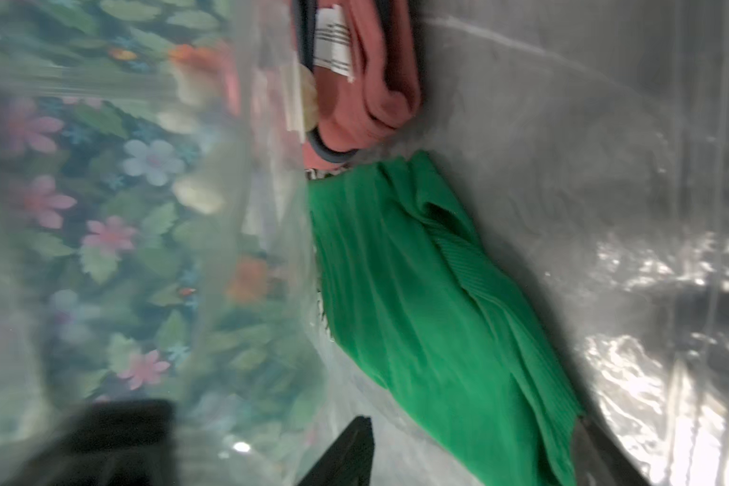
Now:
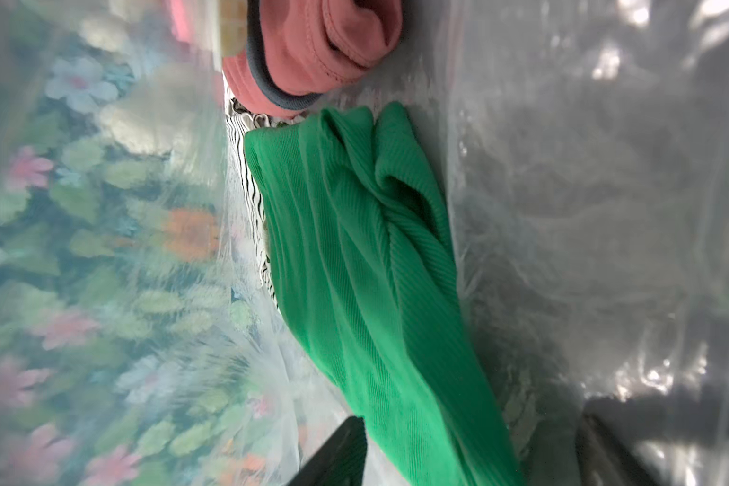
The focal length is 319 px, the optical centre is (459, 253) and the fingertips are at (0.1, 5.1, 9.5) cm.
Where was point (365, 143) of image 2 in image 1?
[406, 181]
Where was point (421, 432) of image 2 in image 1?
[460, 405]
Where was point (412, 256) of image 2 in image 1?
[458, 257]
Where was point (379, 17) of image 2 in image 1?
[404, 96]
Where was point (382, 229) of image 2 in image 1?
[429, 241]
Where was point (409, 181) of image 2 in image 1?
[442, 204]
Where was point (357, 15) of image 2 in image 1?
[390, 96]
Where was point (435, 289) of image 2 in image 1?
[476, 284]
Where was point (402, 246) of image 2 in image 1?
[449, 250]
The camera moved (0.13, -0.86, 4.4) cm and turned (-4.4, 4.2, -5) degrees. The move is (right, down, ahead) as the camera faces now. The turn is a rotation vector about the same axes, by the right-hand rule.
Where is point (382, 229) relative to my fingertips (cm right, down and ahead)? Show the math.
In image 1: (429, 241)
Lens distortion: small
With the camera's turn undone = (429, 241) rotated by (4.4, -4.2, 5) degrees = (407, 212)
Parallax in x = 407 - 382 = 25 px
Pixels from centre = 407 - 459 = -52 px
Depth = (focal length × move right - pixels from centre × move ahead) / parallax = (319 × 0.13 - (-52) × 4.4) / 25 = (41.47 - (-228.8)) / 25 = 270.27 / 25 = 10.8 cm
Right of the camera = (x - centre x) × depth / focal length = (382 - 459) × 10.8 / 319 = -2.6 cm
Down from the camera = (y - centre y) × depth / focal length = (229 - 253) × 10.8 / 319 = -0.8 cm
Offset = (right, down, depth) - fingertips = (-2.6, -0.8, 10.8) - (0.1, 5.1, 9.5) = (-2.7, -5.9, 1.3) cm
Would the fingertips close on that exact spot? no
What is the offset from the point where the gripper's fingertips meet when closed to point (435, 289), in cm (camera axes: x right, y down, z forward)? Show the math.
In image 1: (476, 284)
Lens distortion: small
With the camera's turn undone = (476, 284) rotated by (4.4, -4.2, 5) degrees = (451, 260)
Parallax in y = 260 - 289 = -29 px
Pixels from centre = 260 - 253 = 7 px
Depth = (focal length × move down - pixels from centre × move ahead) / parallax = (319 × (-0.86) - 7 × 4.4) / (-29) = (-274.34 - 30.8) / (-29) = -305.14 / (-29) = 10.5 cm
Right of the camera = (x - centre x) × depth / focal length = (435 - 459) × 10.5 / 319 = -0.8 cm
Down from the camera = (y - centre y) × depth / focal length = (289 - 253) × 10.5 / 319 = 1.2 cm
Offset = (right, down, depth) - fingertips = (-0.8, 1.2, 10.5) - (0.1, 5.1, 9.5) = (-0.9, -3.9, 1.0) cm
Would the fingertips close on that exact spot? no
